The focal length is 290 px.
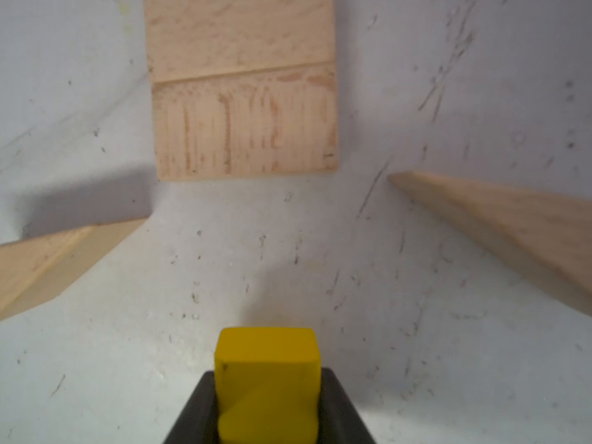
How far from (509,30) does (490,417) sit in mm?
119

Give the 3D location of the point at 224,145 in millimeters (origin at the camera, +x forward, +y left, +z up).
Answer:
(90, 23, 23)

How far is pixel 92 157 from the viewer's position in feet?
0.351

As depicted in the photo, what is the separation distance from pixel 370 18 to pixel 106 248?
0.121 meters

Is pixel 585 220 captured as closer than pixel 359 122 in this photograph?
Yes

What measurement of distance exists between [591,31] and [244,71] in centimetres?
10.3

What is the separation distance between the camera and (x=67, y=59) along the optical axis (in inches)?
4.11

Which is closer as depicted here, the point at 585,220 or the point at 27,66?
the point at 585,220

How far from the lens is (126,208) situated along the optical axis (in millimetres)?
108

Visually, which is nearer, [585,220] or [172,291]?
[585,220]

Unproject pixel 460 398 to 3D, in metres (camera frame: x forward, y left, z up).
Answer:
(0.107, -0.057, -0.058)

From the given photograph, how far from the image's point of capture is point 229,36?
0.284 ft

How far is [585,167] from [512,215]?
4.8 cm

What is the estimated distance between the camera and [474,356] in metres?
0.105

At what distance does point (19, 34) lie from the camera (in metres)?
0.105

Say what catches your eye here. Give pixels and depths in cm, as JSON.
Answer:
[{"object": "hub", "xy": [244, 80], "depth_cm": 8.8}, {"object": "yellow bar", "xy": [265, 352], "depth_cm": 8.0}]

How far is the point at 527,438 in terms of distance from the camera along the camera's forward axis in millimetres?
106

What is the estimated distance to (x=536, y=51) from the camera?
0.314 feet
